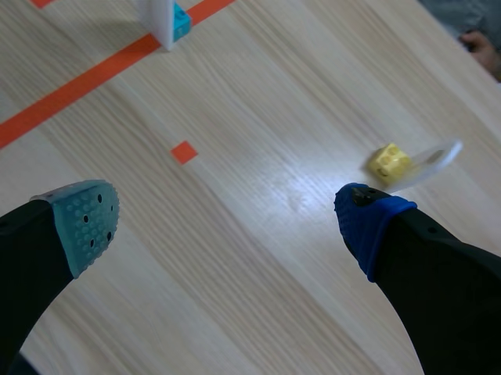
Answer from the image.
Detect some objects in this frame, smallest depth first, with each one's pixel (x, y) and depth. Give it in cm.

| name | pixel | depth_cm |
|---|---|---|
| blue toy block | [182, 20] | 32.2 |
| yellow toy block | [390, 164] | 34.3 |

